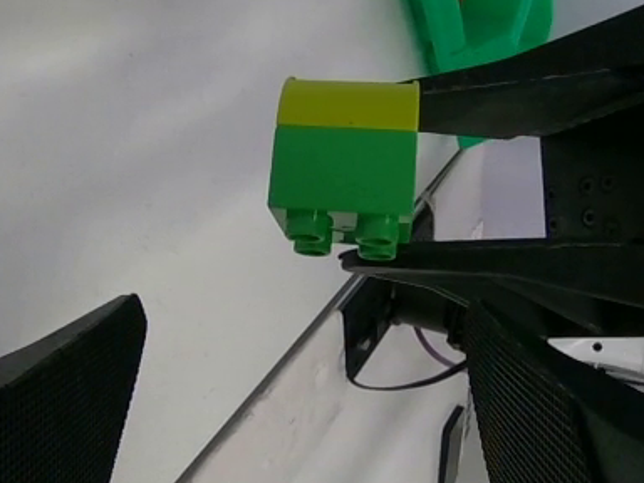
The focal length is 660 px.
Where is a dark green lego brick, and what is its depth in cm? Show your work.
Pixel: (341, 183)
Opposite edges: (271, 189), (413, 196)
Size in the image = √((413 − 271)² + (196 − 189)²) = 142 px
Real size ≈ 3.1 cm
Depth = focal length × real size ÷ size in the image = 660 × 3.1 ÷ 142 = 14.4 cm
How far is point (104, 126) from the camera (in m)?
0.28
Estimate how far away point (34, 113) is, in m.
0.25
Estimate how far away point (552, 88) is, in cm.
16.6
